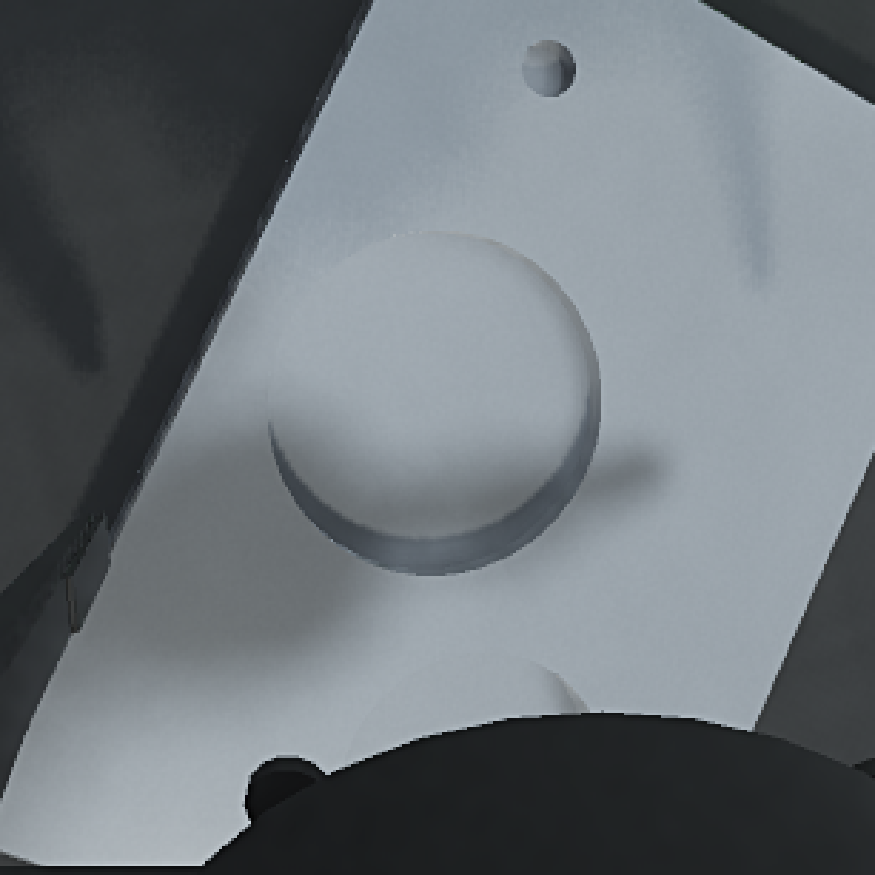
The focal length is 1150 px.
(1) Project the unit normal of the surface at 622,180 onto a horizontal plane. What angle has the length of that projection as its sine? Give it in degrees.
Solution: 0
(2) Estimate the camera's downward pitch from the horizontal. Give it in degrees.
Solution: 74
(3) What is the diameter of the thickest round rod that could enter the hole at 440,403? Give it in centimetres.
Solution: 5
